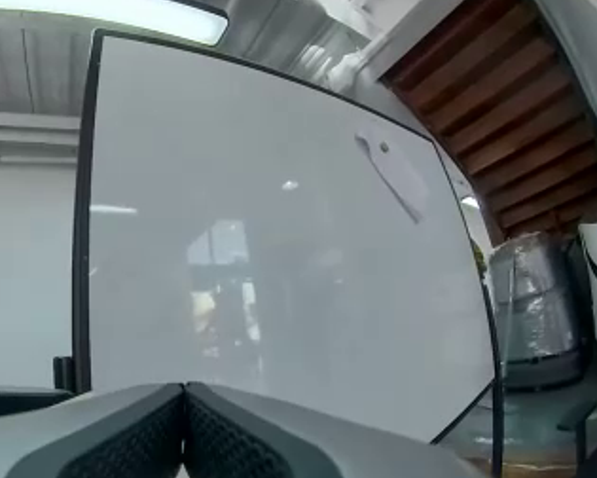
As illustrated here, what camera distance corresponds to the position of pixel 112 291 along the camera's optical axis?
0.274 metres

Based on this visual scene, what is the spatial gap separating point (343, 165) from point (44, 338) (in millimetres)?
1926

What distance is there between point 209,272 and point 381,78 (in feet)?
6.893

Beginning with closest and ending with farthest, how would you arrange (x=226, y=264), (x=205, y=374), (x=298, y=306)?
(x=205, y=374), (x=226, y=264), (x=298, y=306)

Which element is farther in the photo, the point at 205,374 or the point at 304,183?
the point at 304,183

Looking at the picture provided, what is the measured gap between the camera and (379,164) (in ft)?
2.570

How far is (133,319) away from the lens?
282mm

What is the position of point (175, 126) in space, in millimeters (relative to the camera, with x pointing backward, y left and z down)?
(-410, 185, -185)

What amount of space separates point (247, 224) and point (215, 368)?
21.6 centimetres

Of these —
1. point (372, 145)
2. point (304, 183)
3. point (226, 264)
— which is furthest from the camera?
point (372, 145)

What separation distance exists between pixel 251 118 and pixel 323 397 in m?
0.502

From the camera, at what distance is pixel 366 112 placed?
86.1 cm

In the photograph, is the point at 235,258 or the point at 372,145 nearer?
the point at 235,258

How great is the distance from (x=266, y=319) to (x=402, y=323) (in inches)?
14.02

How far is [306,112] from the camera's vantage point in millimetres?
653

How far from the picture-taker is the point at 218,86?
509 mm

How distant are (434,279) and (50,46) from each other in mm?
2218

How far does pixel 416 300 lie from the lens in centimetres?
69.1

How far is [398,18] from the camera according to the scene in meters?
1.515

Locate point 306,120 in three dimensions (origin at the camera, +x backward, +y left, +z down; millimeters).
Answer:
(-643, -27, -263)

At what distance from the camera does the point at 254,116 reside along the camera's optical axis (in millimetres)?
539

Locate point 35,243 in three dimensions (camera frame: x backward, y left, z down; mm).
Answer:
(-1358, 1717, 24)
